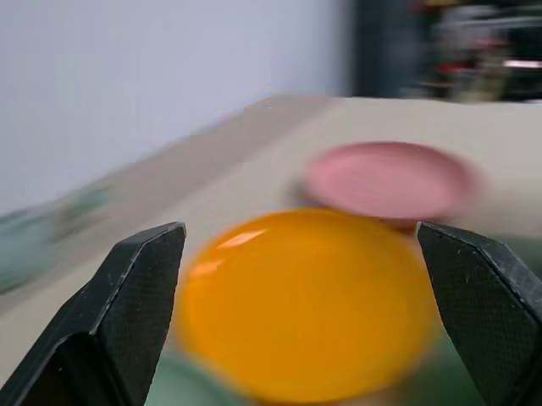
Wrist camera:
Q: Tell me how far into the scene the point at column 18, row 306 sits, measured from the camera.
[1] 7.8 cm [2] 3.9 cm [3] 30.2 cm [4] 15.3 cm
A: 3
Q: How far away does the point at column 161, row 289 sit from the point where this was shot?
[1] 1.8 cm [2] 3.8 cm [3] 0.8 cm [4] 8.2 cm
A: 4
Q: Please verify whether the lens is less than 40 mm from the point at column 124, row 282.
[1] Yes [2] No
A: 2
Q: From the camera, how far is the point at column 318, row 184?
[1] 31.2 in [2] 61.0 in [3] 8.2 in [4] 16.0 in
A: 4
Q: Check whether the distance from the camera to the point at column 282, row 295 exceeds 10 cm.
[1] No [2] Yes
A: 2
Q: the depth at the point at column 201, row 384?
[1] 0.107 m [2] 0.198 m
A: 2
